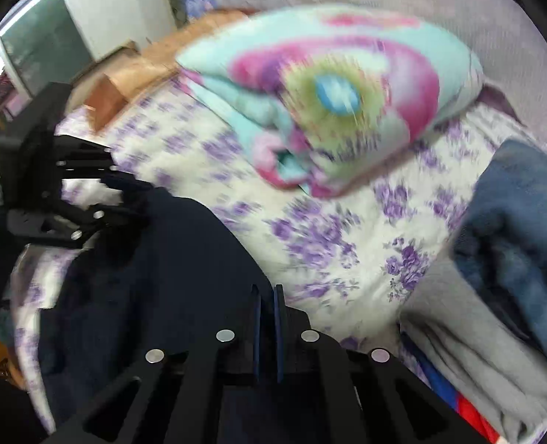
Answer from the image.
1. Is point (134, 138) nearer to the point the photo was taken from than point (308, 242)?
no
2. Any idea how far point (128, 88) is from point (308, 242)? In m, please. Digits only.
0.523
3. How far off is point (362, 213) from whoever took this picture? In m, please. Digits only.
0.198
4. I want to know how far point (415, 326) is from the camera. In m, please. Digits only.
0.120
